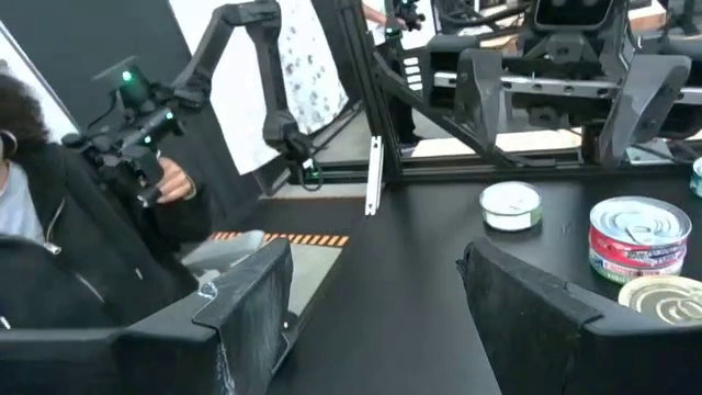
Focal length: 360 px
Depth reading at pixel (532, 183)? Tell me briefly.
The z-distance from the camera to pixel (532, 183) is 25 inches.
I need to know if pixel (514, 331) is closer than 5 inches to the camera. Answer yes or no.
yes
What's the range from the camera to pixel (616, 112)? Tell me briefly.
Pixel (616, 112) is at a depth of 8 inches.
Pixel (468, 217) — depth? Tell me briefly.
Pixel (468, 217) lies at roughly 24 inches from the camera.
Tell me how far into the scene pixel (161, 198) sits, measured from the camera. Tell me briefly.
From where the picture was taken, pixel (161, 198) is about 25 inches away.
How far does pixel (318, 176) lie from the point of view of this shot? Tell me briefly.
Relative to the camera, pixel (318, 176) sits at a depth of 34 inches.
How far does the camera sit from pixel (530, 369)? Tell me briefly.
From where the picture was taken, pixel (530, 369) is about 3 inches away.
